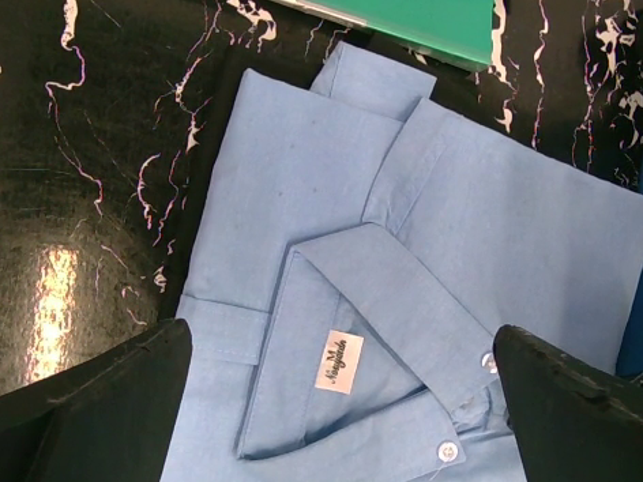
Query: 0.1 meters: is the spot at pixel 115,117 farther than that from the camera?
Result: Yes.
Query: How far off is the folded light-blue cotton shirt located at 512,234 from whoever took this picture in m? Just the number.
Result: 0.320
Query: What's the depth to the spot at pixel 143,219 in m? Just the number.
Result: 0.291
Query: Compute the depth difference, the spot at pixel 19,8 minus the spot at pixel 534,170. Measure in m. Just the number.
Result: -0.051
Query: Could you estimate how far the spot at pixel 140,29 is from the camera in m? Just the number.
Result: 0.290
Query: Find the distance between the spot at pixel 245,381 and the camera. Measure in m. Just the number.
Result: 0.280
